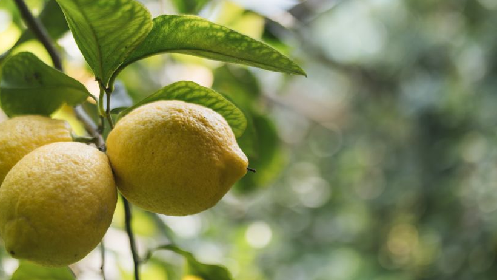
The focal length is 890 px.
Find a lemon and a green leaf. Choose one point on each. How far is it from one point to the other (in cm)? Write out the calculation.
Lemon: at (174, 157), depth ≈ 50.6 cm
Green leaf: at (210, 45), depth ≈ 51.4 cm
Offset in the image plane ≈ 6.6 cm
Depth offset = 51.4 - 50.6 = 0.8 cm
Straight-line distance = √(offset in the image plane² + depth offset²) = √(6.6² + 0.8²) = 6.6 cm
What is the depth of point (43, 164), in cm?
49.1
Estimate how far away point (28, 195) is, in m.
0.486
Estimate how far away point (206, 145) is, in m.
0.513
